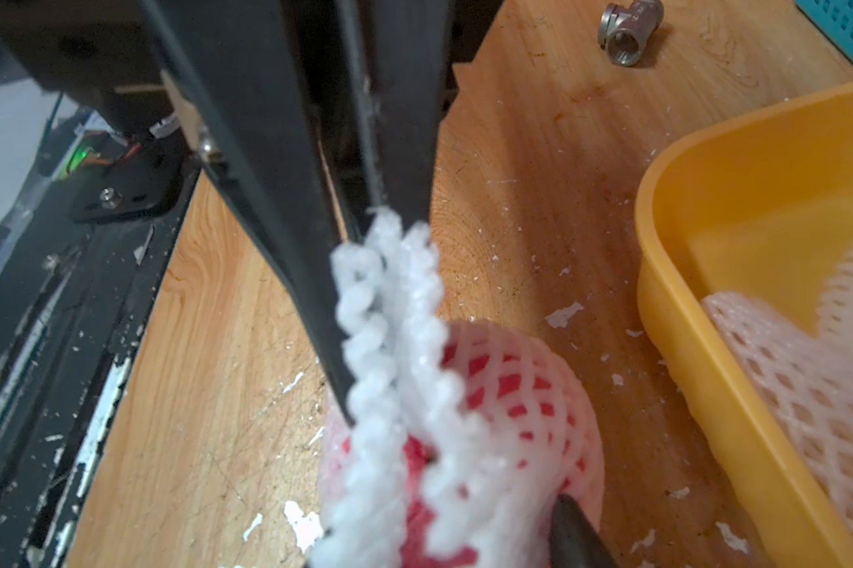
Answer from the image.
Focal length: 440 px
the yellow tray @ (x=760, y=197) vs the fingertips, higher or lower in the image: higher
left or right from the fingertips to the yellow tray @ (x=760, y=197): right
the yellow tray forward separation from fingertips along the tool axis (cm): 14
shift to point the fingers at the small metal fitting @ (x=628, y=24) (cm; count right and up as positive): (11, 9)
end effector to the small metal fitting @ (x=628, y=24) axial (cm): 28
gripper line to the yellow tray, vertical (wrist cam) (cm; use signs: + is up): 2
